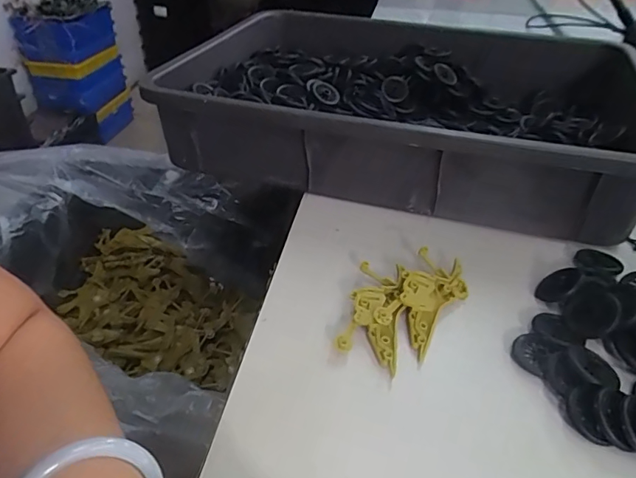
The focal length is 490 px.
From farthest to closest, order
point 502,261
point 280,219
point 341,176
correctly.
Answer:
point 280,219 → point 341,176 → point 502,261

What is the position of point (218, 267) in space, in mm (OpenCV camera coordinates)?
(-175, 50, 847)

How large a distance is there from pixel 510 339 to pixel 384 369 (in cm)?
10.0

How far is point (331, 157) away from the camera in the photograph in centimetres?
46.8

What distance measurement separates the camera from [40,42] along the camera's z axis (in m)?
1.926

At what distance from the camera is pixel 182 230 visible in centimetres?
78.1

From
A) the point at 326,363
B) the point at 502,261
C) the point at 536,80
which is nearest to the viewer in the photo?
the point at 326,363

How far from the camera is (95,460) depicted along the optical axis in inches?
8.79

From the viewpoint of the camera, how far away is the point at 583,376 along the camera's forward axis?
0.316m

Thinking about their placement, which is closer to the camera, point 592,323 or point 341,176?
point 592,323

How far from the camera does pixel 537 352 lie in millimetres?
343

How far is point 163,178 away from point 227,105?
319 mm

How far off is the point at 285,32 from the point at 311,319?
533mm

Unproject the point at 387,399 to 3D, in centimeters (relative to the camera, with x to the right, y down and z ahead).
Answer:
(4.6, 10.7, 32.2)

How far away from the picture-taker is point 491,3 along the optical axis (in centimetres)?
116.5

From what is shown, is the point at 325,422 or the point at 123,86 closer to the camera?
the point at 325,422

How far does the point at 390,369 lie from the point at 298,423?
7.4 cm

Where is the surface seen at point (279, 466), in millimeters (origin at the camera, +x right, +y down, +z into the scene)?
(-23, 133, 282)

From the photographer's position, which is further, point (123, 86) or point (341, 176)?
point (123, 86)

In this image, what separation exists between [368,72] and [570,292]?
16.51 inches

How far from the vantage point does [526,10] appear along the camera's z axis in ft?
3.669

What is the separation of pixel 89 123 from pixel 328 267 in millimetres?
2071

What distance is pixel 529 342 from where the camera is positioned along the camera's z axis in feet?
1.155
